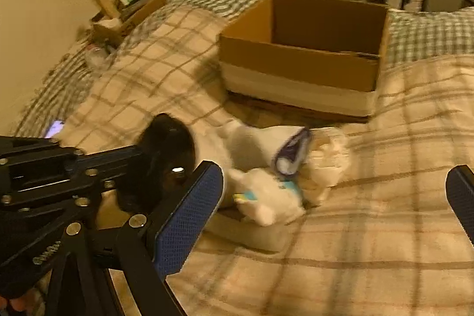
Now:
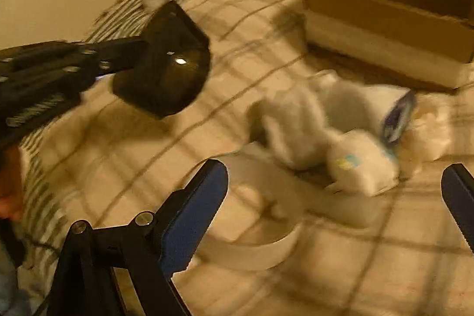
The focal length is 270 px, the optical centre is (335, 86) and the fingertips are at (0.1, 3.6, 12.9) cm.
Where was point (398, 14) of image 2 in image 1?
[302, 56]
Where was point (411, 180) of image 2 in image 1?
[320, 206]
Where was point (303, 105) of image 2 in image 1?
[213, 150]
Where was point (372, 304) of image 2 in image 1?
out of view
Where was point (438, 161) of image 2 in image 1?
[341, 187]
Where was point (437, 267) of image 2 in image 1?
[340, 281]
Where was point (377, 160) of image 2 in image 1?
[276, 192]
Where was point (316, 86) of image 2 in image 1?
[223, 132]
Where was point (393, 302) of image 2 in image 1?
[301, 313]
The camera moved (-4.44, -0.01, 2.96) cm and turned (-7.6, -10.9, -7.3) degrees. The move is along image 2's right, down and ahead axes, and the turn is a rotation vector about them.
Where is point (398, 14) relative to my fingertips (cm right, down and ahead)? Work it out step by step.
In image 1: (302, 56)
Lens distortion: too large to triangulate
Depth ≈ 27.8 cm
Right of the camera ≈ 6.8 cm
Down from the camera ≈ -7.8 cm
Offset = (right, down, depth) - fingertips = (6.8, -7.8, 27.8) - (0.1, 3.6, 12.9) = (6.7, -11.4, 14.9) cm
Between the fingers? no
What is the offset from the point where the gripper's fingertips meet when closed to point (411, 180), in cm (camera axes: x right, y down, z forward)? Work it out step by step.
In image 1: (320, 206)
Lens distortion: too large to triangulate
Depth ≈ 20.1 cm
Right of the camera ≈ 6.1 cm
Down from the camera ≈ 7.5 cm
Offset = (right, down, depth) - fingertips = (6.1, 7.5, 20.1) - (0.1, 3.6, 12.9) = (6.0, 3.9, 7.2) cm
Between the fingers? no
